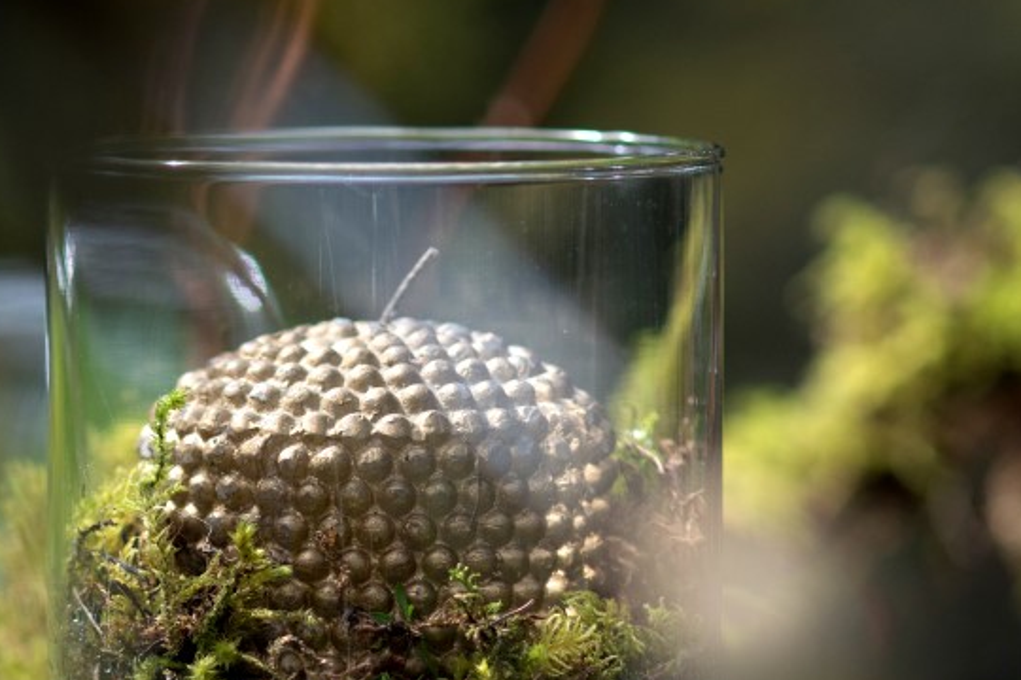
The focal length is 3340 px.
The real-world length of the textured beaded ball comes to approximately seven centimetres.
